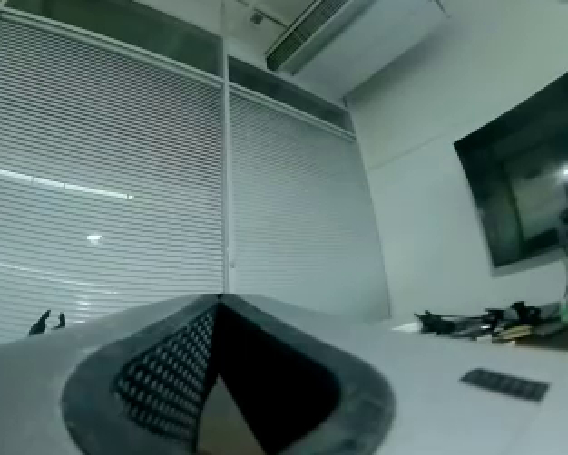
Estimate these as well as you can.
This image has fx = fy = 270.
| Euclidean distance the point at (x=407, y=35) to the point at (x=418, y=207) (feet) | 3.9 |
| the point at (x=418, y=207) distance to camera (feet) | 6.1 |
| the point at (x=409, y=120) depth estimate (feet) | 6.3 |
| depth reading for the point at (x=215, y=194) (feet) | 4.0 |
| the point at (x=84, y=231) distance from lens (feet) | 2.7 |
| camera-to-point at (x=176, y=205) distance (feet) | 3.6 |
